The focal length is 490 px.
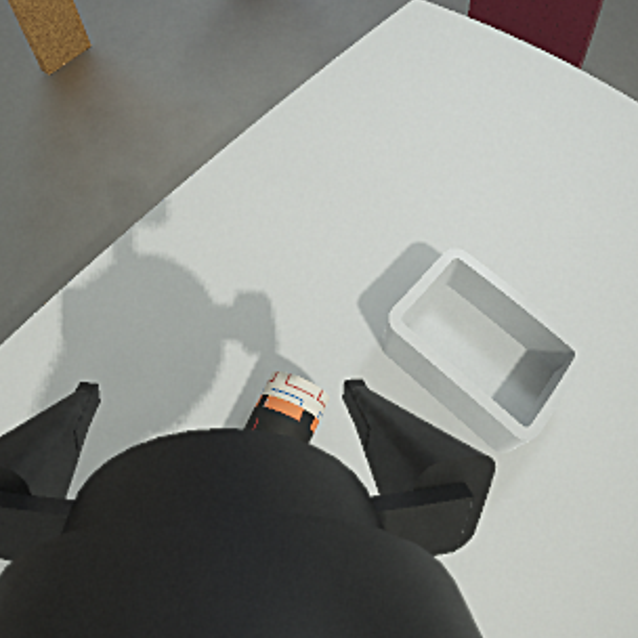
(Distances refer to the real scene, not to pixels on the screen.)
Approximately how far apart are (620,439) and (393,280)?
0.574ft

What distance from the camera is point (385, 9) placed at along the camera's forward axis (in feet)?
5.16

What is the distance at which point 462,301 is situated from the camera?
0.29 m

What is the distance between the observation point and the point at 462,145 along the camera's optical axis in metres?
0.35

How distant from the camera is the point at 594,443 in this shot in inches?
10.09

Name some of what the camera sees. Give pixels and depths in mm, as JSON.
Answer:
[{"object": "battery", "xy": [288, 408], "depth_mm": 233}, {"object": "tray", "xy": [483, 351], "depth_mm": 278}]

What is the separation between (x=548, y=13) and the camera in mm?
1078

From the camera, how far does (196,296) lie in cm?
29.5

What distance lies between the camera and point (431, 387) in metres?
0.26

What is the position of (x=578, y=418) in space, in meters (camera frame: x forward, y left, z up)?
(0.263, -0.154, -0.062)

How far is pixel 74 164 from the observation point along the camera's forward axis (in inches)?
48.74

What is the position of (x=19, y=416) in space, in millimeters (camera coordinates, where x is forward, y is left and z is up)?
(257, 177, -65)
